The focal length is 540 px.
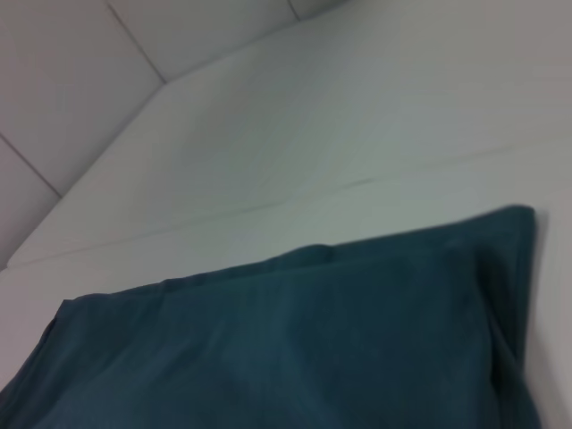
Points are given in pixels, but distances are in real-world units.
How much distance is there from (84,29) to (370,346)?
106.5cm

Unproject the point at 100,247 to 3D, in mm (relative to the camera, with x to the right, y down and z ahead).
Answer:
(-260, 40, 744)

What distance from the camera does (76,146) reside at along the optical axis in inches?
43.53

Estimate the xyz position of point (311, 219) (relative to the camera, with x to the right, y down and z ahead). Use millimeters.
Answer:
(19, 2, 496)

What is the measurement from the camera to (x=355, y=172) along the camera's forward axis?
20.34 inches

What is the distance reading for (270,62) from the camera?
0.97m

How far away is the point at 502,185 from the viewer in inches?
15.28

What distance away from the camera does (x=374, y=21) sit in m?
0.83

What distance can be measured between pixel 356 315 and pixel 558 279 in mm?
125

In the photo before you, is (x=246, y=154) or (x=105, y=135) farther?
(x=105, y=135)

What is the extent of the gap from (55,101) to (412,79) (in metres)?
0.78

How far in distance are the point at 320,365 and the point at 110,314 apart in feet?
0.98

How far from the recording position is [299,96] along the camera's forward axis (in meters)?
0.76

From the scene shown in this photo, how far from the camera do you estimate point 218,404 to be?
379 millimetres

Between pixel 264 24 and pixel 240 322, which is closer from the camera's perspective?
pixel 240 322

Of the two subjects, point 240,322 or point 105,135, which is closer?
point 240,322

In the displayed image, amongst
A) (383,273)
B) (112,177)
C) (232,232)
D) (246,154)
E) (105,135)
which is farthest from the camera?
(105,135)

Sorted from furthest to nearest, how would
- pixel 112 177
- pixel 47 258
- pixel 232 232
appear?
pixel 112 177 > pixel 47 258 > pixel 232 232

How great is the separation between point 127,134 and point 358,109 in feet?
2.23

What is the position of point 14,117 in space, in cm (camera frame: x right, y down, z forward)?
(-51.5, -18.7, 101.9)

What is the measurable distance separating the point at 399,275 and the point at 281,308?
0.323 feet

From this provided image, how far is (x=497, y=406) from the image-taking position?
26.9 cm

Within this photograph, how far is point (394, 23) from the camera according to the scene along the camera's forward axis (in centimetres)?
77.7
